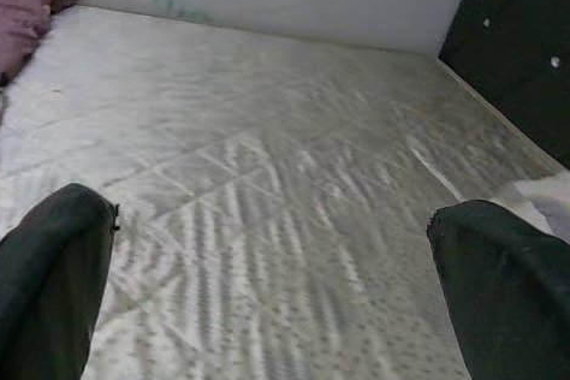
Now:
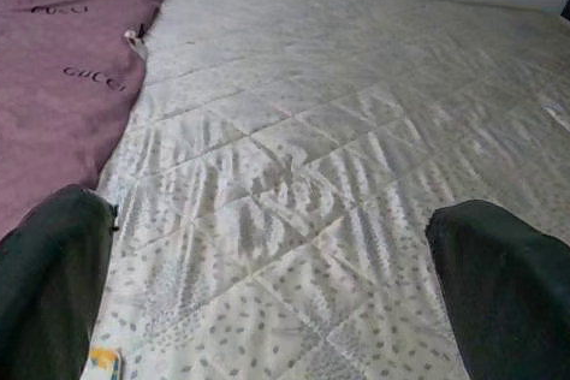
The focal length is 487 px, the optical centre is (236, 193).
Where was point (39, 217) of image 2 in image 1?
on the gripper
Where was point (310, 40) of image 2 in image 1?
[188, 85]
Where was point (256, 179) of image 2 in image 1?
hidden
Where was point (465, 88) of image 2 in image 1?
[336, 132]
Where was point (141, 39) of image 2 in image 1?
[0, 88]
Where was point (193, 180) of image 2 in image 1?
hidden
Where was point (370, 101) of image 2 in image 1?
[237, 149]
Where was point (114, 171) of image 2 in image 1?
out of view
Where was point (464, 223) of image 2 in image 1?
on the gripper
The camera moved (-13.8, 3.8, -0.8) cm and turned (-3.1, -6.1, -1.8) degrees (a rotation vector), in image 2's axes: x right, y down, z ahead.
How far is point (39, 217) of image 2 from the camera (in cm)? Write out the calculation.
In image 1: it moves with the camera, so can't triangulate
Depth by eye ≈ 7.8 cm
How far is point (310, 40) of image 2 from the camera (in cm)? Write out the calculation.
In image 1: (188, 85)
Lens distortion: small
Without the rotation = (188, 85) rotated by (3.1, 6.1, 1.8) degrees = (244, 57)
Shift in x = 244 - 310 = -66 px
Pixels from centre = 244 - 236 = 8 px
Depth = (focal length · move right - pixels from centre · move ahead) / shift = (487 · (-13.8) - 8 · (-0.8)) / (-66) = (-6720.6 - (-6.4)) / (-66) = -6714.2 / (-66) = 101.7 cm
